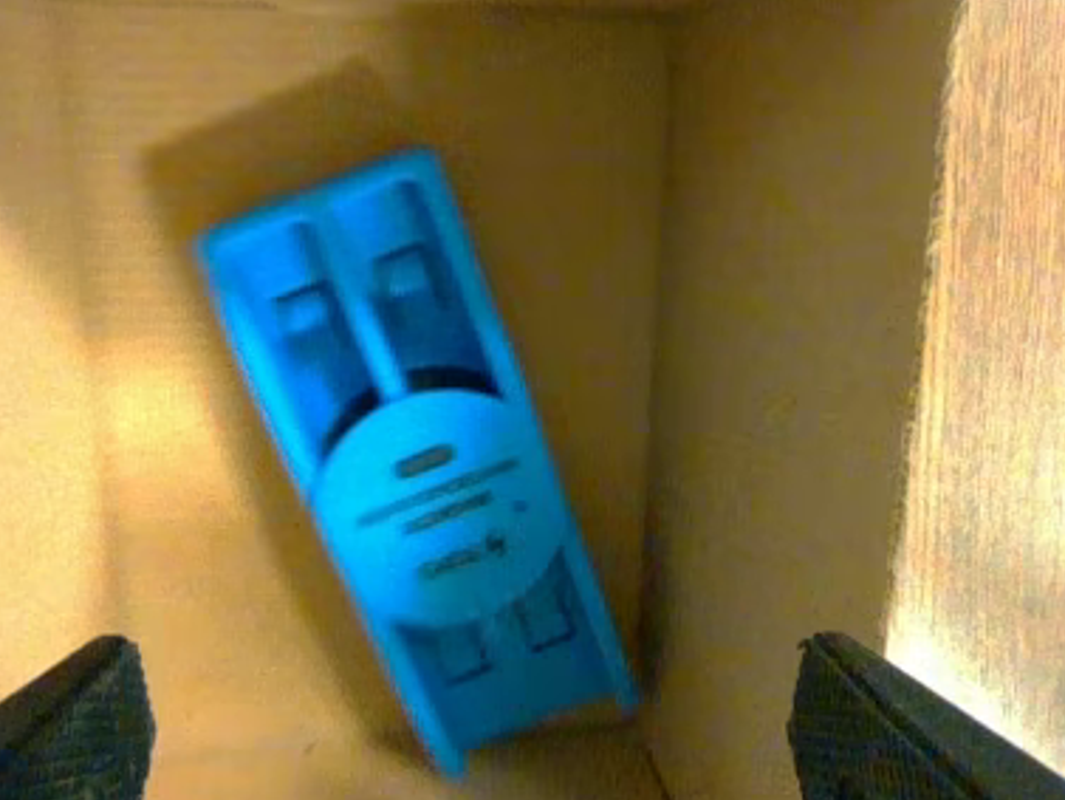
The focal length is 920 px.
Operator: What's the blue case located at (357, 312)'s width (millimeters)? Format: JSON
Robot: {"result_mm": 50}
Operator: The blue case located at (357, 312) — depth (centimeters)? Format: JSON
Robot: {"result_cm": 18.5}
